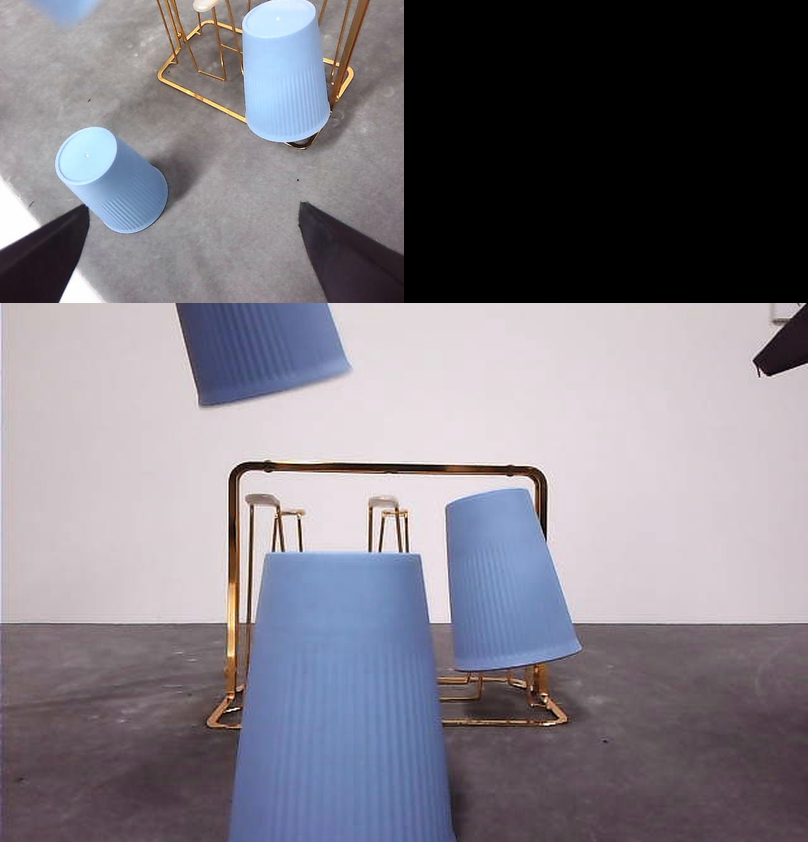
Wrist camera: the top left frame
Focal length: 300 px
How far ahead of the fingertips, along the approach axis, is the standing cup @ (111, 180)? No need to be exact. approx. 5 inches
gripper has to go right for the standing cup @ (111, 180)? nope
